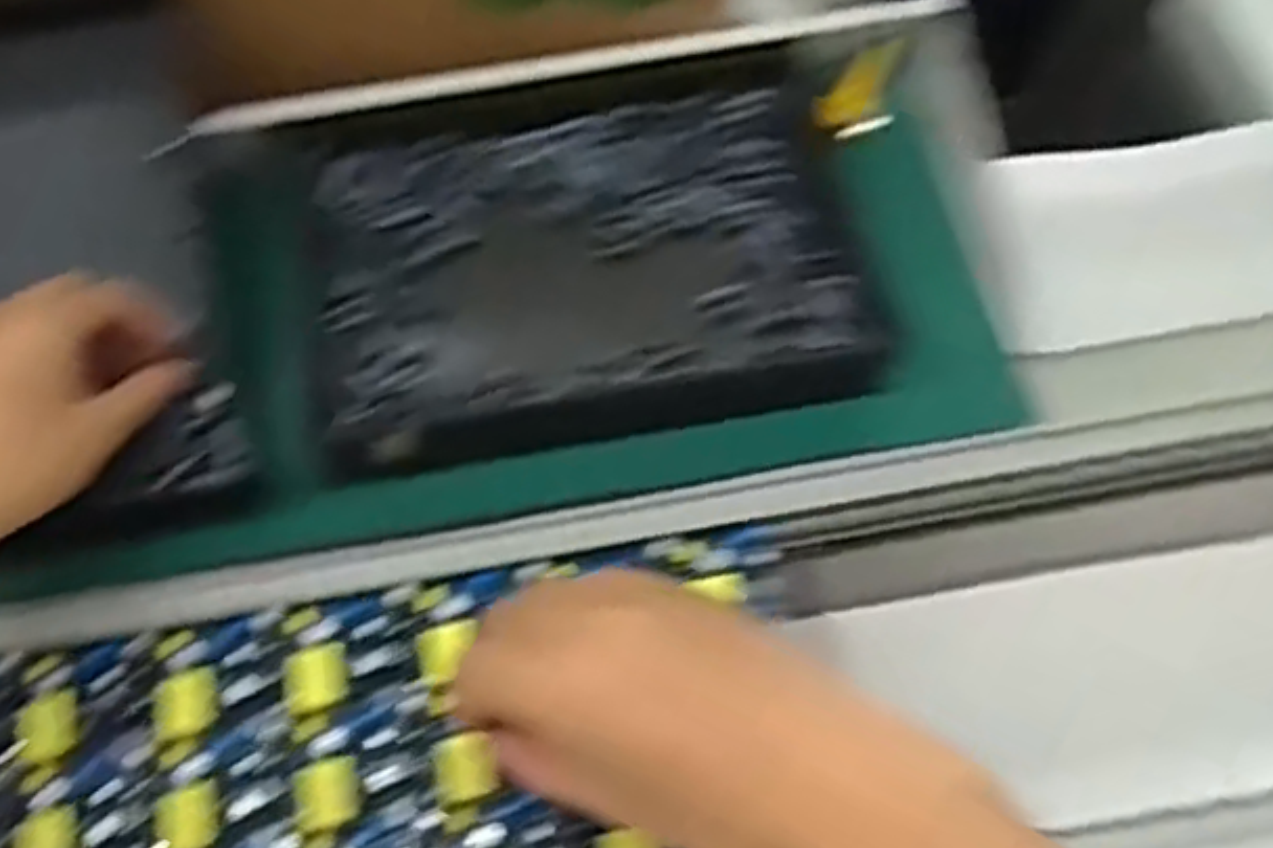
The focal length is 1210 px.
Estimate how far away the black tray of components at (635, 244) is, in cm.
49.8
